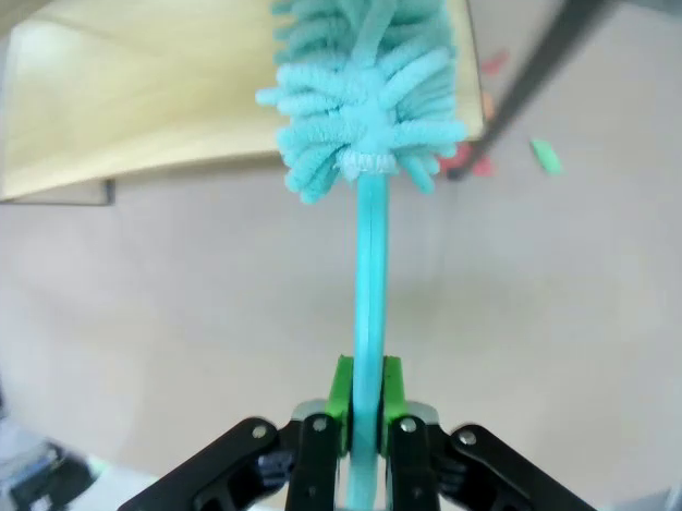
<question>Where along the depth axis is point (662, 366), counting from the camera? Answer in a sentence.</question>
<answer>The estimated depth of point (662, 366) from the camera is 0.326 metres.</answer>
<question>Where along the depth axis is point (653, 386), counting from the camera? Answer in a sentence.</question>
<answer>The estimated depth of point (653, 386) from the camera is 0.330 metres.</answer>
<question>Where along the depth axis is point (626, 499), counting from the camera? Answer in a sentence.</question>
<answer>The estimated depth of point (626, 499) from the camera is 0.340 metres.</answer>
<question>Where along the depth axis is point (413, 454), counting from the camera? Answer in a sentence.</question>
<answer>The estimated depth of point (413, 454) from the camera is 0.088 metres.</answer>
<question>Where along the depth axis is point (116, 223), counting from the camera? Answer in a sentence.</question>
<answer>The estimated depth of point (116, 223) from the camera is 0.427 metres.</answer>
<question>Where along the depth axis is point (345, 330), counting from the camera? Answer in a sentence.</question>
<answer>The estimated depth of point (345, 330) from the camera is 0.388 metres.</answer>
